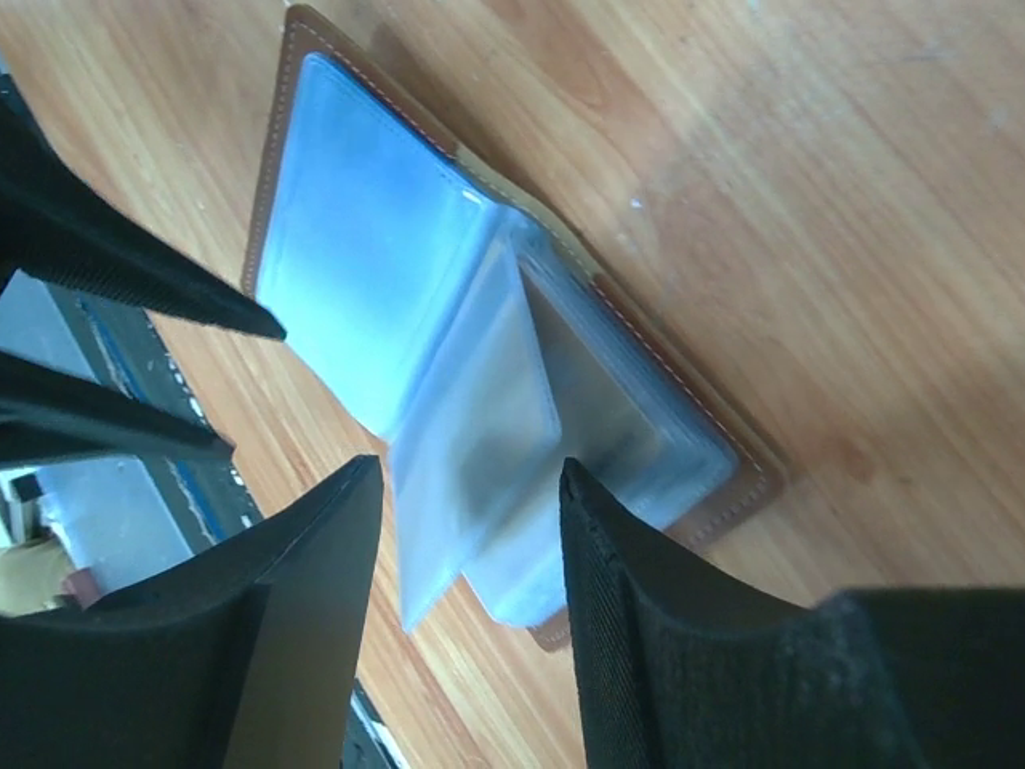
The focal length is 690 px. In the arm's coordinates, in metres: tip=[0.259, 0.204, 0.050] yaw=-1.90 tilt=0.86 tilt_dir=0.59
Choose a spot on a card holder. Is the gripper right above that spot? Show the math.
Card holder: at (466, 329)
Spot straight below the gripper: (490, 457)
Offset right in the picture ≈ -0.021 m
Offset up in the picture ≈ 0.021 m
Picture right, in the arm's axes = (cos(yaw), sin(yaw)) = (cos(-1.90), sin(-1.90)) = (-0.323, -0.946)
Picture up, in the arm's axes = (-sin(yaw), cos(yaw)) = (0.946, -0.323)
Move = offset right × picture right + offset up × picture up = -0.021 × (-0.323, -0.946) + 0.021 × (0.946, -0.323) = (0.027, 0.013) m
Target = tip + move = (0.259, 0.204) + (0.027, 0.013) = (0.286, 0.217) m
Length of the move = √(0.027² + 0.013²) = 0.030 m
Lined up (within 0.02 m)? 0.030 ≥ 0.02, so no
